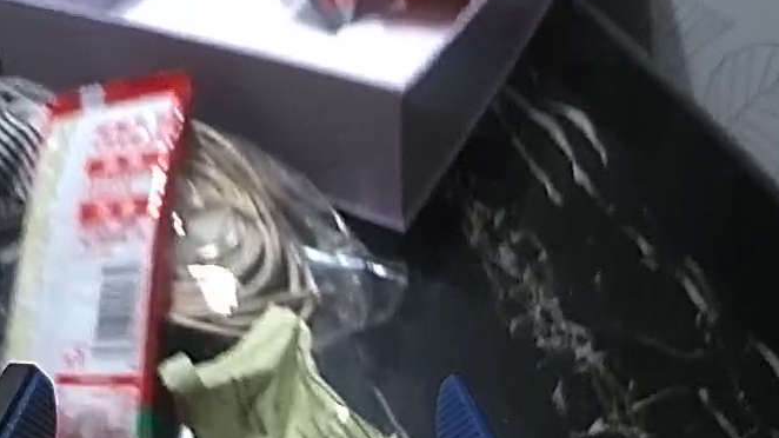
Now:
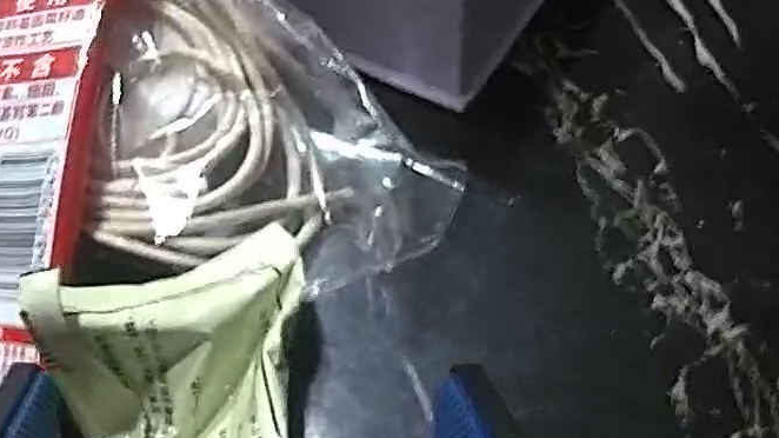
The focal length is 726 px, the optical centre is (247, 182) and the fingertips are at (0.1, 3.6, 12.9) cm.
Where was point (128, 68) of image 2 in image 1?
[183, 210]
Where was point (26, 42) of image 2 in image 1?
[113, 192]
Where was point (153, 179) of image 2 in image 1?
[205, 280]
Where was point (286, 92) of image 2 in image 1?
[286, 222]
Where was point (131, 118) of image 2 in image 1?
[186, 241]
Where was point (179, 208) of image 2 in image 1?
[224, 299]
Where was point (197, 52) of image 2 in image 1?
[226, 198]
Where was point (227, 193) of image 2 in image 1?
[253, 289]
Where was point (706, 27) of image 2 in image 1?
[582, 154]
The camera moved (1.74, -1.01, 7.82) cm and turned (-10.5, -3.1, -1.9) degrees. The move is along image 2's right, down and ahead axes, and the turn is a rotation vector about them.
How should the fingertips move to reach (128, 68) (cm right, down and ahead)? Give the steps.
Match in image 1: (183, 210)
Lens distortion: small
With the camera's turn undone = (183, 210) rotated by (10.5, 3.1, 1.9) degrees = (223, 75)
Disparity in x = 223 - 128 = 95 px
Pixels from centre = 223 - 247 = -24 px
Depth = (focal length * move right - pixels from centre * move ahead) / disparity = (726 * 1.74 - (-24) * 7.82) / 95 = (1263.24 - (-187.68)) / 95 = 1450.92 / 95 = 15.3 cm
Right of the camera = (x - centre x) * depth / focal length = (128 - 247) * 15.3 / 726 = -2.5 cm
Down from the camera = (y - centre y) * depth / focal length = (68 - 182) * 15.3 / 726 = -2.4 cm
Offset = (right, down, depth) - fingertips = (-2.5, -2.4, 15.3) - (0.1, 3.6, 12.9) = (-2.6, -6.0, 2.4) cm
Is that point where the fingertips would close? no
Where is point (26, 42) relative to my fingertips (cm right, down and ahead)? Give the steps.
Match in image 1: (113, 192)
Lens distortion: small
With the camera's turn undone = (113, 192) rotated by (10.5, 3.1, 1.9) degrees = (154, 54)
Disparity in x = 154 - 26 = 128 px
Pixels from centre = 154 - 247 = -93 px
Depth = (focal length * move right - pixels from centre * move ahead) / disparity = (726 * 1.74 - (-93) * 7.82) / 128 = (1263.24 - (-727.26)) / 128 = 1990.5 / 128 = 15.6 cm
Right of the camera ~ -4.9 cm
Down from the camera ~ -3.1 cm
Offset = (right, down, depth) - fingertips = (-4.9, -3.1, 15.6) - (0.1, 3.6, 12.9) = (-5.0, -6.7, 2.7) cm
Is that point where the fingertips would close? no
